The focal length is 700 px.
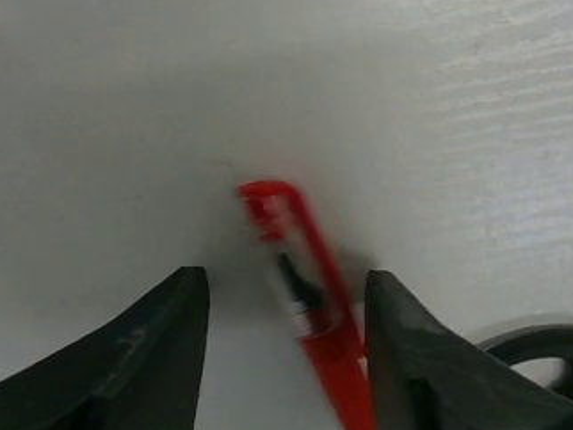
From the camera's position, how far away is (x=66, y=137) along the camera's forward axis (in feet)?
0.46

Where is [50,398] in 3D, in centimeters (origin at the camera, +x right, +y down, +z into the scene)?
(-2.7, 2.1, 8.0)

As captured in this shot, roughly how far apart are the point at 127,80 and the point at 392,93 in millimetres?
51

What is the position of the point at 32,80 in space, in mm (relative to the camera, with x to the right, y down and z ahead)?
(-49, -26, 136)

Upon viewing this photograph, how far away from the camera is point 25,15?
0.13m

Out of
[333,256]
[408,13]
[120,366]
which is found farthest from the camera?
[333,256]

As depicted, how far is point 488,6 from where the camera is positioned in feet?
0.42

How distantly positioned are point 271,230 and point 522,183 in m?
0.05

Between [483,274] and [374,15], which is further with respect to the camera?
[483,274]

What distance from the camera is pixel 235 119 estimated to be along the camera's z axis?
0.14 metres

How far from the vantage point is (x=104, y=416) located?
73mm

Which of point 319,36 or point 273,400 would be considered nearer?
point 319,36

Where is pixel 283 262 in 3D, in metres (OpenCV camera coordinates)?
(0.000, 0.010, 0.146)

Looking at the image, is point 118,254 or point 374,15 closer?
point 374,15

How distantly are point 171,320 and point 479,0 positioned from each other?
0.08 meters

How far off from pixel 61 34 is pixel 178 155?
32mm

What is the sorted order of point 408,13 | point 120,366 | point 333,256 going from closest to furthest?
1. point 120,366
2. point 408,13
3. point 333,256

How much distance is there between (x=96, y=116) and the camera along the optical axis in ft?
0.45

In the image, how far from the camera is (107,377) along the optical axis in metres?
0.09

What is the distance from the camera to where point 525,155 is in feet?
0.46

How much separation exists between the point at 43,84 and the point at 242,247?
52mm

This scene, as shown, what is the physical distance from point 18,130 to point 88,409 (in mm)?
80

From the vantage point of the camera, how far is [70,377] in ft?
0.29
